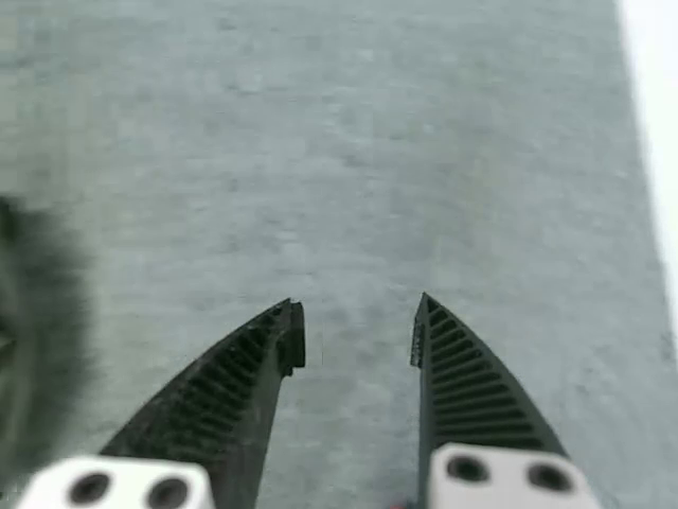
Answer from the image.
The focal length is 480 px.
camera-to-pixel (429, 396) distance: 4 in
depth at pixel (593, 478): 12 in
line length pixel (593, 478) to pixel (659, 491): 2 in
est. distance pixel (457, 60) to pixel (429, 396): 10 in
distant one of pixel (659, 491), pixel (313, 414): pixel (659, 491)
measured depth of pixel (457, 60): 12 in
pixel (325, 397) depth: 10 in
